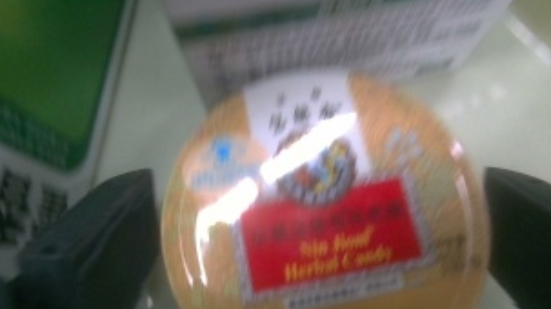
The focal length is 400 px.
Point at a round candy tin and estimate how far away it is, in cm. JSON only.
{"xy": [328, 239], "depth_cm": 8.4}
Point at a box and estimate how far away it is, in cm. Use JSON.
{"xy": [384, 11], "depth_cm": 8.3}
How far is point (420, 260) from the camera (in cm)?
8.3
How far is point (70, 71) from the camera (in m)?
0.097
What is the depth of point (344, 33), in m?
0.087
